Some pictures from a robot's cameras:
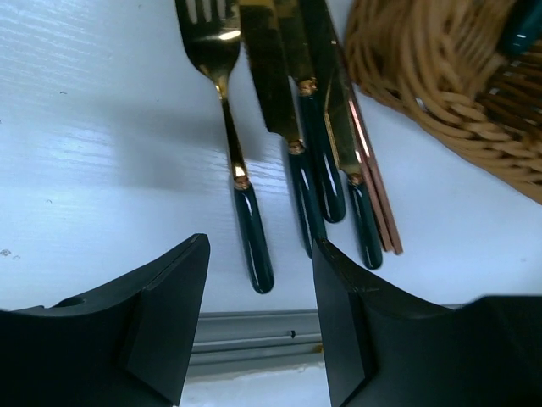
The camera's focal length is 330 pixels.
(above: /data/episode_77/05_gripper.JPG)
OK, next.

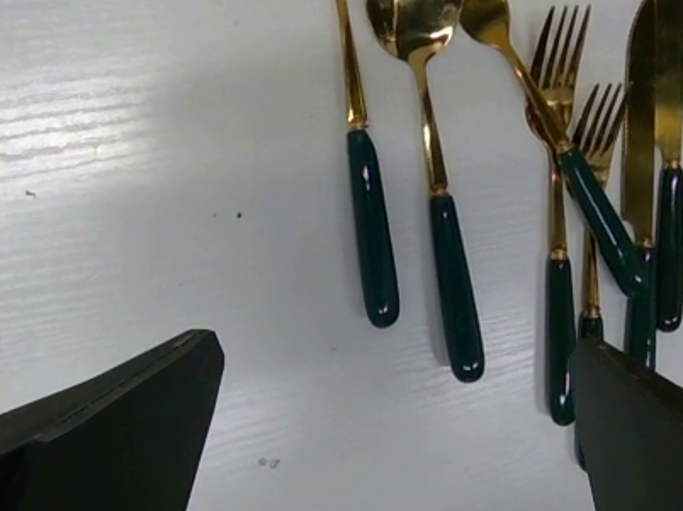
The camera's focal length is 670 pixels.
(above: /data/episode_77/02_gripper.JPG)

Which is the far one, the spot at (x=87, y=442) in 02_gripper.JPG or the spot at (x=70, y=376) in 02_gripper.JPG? The spot at (x=70, y=376) in 02_gripper.JPG.
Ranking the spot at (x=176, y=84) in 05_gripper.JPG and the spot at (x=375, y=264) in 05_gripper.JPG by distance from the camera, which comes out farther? The spot at (x=375, y=264) in 05_gripper.JPG.
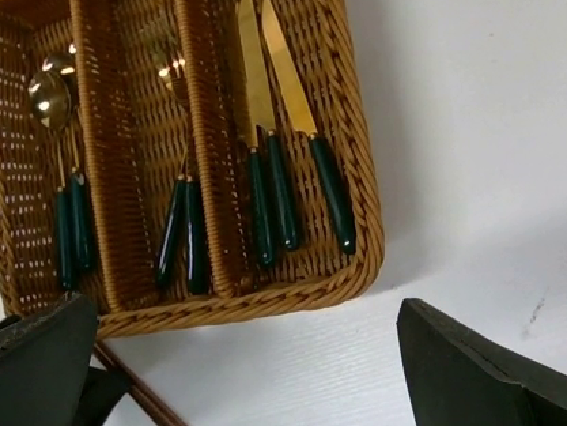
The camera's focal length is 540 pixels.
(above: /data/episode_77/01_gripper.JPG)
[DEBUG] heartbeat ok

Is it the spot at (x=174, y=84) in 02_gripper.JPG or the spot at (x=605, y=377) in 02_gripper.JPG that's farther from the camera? The spot at (x=174, y=84) in 02_gripper.JPG.
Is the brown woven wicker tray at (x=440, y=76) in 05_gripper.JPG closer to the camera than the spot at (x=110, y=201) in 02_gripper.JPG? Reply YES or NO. YES.
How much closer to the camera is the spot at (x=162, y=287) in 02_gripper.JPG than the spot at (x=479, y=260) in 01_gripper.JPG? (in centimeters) 7.9 centimeters.
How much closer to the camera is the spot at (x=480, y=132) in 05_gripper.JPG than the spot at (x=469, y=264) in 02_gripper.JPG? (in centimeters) 16.9 centimeters.
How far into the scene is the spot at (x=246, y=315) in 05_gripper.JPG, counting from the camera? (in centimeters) 23.6 centimeters.
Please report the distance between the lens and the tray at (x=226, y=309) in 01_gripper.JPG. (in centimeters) 33.4 centimeters.
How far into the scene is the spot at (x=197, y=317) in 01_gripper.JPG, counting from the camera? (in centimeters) 33.9 centimeters.
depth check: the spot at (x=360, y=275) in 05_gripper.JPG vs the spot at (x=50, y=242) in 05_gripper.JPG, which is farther The spot at (x=50, y=242) in 05_gripper.JPG.
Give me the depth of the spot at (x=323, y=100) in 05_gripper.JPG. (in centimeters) 15.9 centimeters.
